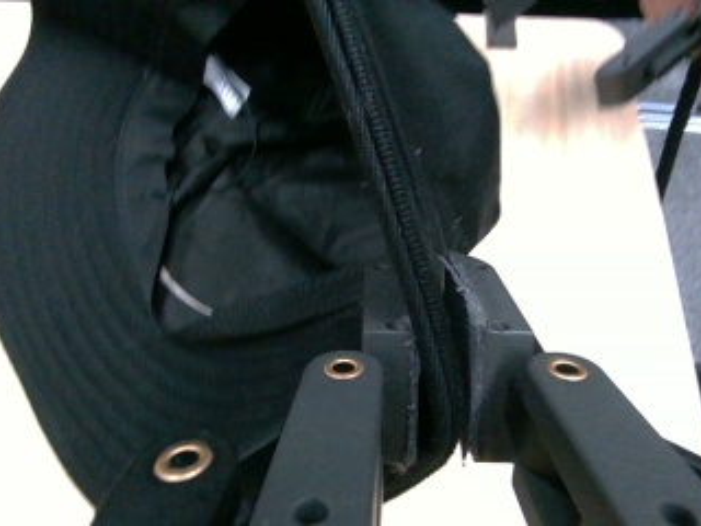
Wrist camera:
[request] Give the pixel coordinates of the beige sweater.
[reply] I don't see any beige sweater in this image.
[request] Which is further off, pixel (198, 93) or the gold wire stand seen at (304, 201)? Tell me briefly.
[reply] No gold wire stand in view, so I can't say.
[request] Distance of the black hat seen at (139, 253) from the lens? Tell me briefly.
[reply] The black hat seen at (139, 253) sits about 9.3 in away.
